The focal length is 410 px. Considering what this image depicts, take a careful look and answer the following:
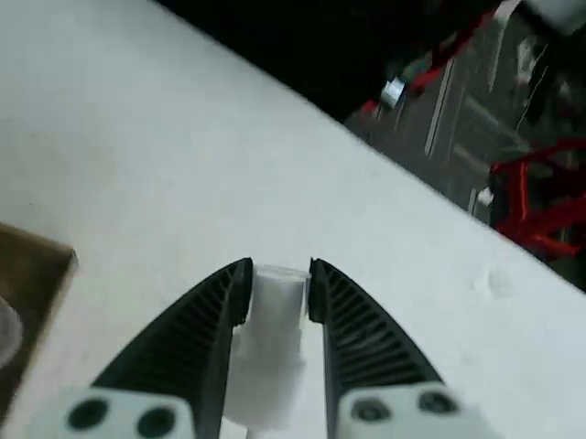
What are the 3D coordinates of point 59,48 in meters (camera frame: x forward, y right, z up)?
(0.348, -0.190, 0.139)

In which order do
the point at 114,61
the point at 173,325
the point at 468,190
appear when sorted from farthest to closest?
1. the point at 468,190
2. the point at 114,61
3. the point at 173,325

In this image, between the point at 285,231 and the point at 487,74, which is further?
the point at 487,74

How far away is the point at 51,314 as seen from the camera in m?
0.281

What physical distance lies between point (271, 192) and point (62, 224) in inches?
6.85

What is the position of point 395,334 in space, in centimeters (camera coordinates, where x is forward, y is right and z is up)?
(10.2, 2.6, -2.9)

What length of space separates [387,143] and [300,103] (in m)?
1.091

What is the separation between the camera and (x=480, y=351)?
1.408 ft

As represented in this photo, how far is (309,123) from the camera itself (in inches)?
17.17

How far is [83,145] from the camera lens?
1.086 ft

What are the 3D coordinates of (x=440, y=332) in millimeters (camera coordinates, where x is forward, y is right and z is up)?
(417, 153, -118)

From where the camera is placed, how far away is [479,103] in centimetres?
177.6

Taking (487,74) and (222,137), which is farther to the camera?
(487,74)

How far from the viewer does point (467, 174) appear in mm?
1596

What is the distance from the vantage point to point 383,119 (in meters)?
1.495

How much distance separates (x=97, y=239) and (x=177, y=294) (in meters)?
0.072

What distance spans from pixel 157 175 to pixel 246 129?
100 mm

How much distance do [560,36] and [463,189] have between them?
961 millimetres

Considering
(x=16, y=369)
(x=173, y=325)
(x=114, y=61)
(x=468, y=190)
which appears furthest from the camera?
(x=468, y=190)

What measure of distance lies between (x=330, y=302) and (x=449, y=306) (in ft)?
1.171

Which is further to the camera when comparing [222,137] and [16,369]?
[222,137]

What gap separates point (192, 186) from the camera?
1.181ft

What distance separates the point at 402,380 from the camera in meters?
0.087
